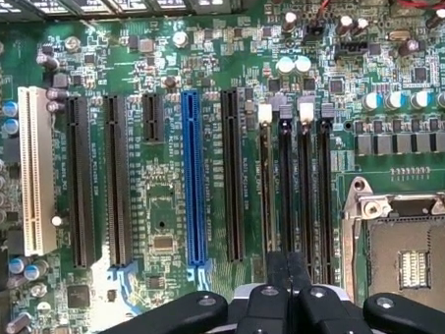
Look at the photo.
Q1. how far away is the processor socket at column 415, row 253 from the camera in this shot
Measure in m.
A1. Depth: 0.202 meters.

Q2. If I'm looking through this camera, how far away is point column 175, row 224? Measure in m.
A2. 0.214 meters or so.

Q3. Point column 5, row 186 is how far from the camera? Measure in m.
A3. Maybe 0.219 meters.

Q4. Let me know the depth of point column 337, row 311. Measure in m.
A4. The camera is 0.102 meters from point column 337, row 311.

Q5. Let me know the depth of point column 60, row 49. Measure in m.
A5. Somewhere near 0.215 meters.

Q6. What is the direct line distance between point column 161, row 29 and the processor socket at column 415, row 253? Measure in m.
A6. Somewhere around 0.184 meters.

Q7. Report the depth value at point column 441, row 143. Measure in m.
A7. That's 0.195 meters.

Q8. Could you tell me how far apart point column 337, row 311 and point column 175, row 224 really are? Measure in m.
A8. About 0.125 meters apart.

